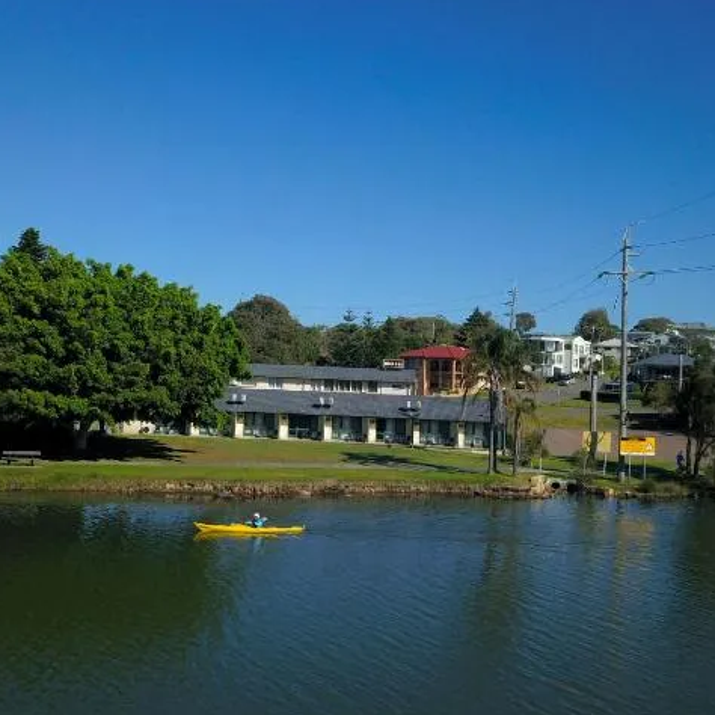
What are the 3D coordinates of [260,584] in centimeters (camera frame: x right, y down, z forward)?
(-377, 880, 3654)

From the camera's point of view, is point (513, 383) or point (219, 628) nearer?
point (219, 628)

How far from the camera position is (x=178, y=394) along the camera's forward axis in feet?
212

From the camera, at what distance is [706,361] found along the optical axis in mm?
70732

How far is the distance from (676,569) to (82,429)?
41720 millimetres

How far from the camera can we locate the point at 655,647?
99.3ft

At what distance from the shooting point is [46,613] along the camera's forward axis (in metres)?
31.3

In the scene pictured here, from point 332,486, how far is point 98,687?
36365 mm

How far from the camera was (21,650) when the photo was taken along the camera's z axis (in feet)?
89.7

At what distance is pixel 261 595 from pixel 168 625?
507 centimetres

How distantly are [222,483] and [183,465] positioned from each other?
20.4ft

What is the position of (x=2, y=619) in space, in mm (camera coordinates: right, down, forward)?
(-11481, 8461, 30475)

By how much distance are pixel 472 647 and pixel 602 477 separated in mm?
42410

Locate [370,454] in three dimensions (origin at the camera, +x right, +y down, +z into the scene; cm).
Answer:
(103, 786, 7610)

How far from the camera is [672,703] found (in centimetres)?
2528

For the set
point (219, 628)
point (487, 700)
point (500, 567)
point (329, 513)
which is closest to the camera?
point (487, 700)

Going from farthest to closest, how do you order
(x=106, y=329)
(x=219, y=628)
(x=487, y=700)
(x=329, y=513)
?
(x=106, y=329), (x=329, y=513), (x=219, y=628), (x=487, y=700)

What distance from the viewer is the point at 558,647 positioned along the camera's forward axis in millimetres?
29694

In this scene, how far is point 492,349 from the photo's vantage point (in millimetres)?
64888

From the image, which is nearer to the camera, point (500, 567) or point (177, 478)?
point (500, 567)

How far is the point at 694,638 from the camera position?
103ft

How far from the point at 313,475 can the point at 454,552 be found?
19370 millimetres

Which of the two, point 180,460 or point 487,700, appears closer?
point 487,700
